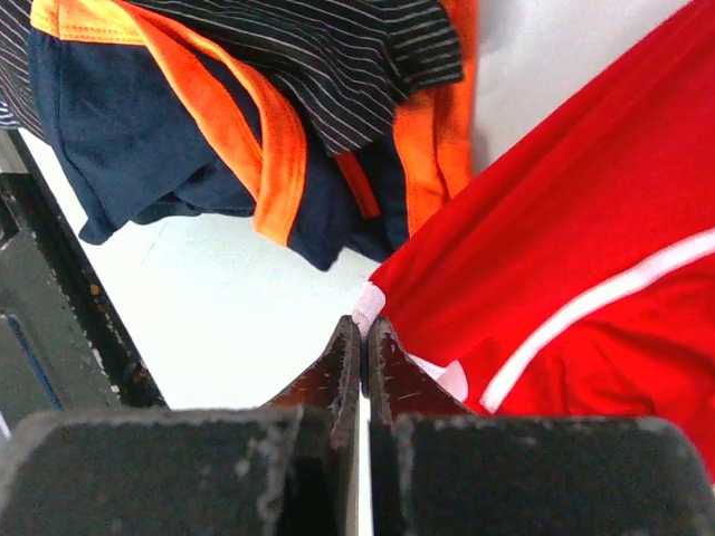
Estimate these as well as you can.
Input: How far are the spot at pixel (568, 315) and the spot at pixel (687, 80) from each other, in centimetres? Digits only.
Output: 10.8
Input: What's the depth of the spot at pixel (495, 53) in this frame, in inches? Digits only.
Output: 8.9
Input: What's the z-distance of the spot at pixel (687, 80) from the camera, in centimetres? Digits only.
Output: 18.7
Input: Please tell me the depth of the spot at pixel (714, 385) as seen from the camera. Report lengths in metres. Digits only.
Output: 0.209
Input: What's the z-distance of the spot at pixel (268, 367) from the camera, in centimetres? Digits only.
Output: 29.7
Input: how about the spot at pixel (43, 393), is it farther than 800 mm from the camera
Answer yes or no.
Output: no
